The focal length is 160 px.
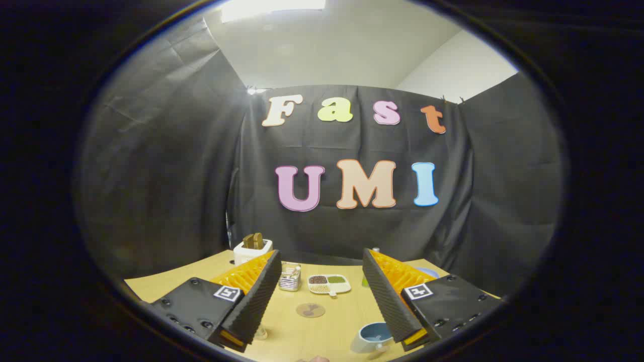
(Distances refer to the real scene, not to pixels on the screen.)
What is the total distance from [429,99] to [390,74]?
1.378 metres

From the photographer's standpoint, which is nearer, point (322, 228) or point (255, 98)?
point (322, 228)

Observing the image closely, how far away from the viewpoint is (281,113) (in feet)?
3.388

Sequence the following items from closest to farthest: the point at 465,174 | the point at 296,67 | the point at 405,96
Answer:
the point at 465,174
the point at 405,96
the point at 296,67

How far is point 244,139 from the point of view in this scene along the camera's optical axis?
3.177ft

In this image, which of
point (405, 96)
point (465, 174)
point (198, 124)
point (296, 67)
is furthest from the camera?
point (296, 67)

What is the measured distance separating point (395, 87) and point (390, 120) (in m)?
1.868

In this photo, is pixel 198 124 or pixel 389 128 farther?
pixel 389 128

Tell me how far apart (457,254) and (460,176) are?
59.5cm

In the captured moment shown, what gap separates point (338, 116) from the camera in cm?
99.8

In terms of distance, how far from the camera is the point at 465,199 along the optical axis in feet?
2.546

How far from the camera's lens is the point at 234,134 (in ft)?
3.045

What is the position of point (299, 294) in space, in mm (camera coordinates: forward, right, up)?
(453, -95, -430)

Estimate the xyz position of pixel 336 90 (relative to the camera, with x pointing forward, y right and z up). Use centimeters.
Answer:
(104.1, 7.6, 84.5)

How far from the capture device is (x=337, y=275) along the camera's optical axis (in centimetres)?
60.0

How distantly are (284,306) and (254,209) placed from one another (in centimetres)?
70.2

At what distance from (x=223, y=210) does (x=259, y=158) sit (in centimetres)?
43.2

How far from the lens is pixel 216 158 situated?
2.562 feet

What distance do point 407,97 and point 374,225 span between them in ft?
3.686

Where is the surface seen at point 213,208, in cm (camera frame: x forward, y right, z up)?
(75.2, -62.7, -13.5)

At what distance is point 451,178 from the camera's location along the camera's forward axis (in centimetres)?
82.9

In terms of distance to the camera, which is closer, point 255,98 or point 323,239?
point 323,239

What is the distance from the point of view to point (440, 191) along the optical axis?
2.763ft
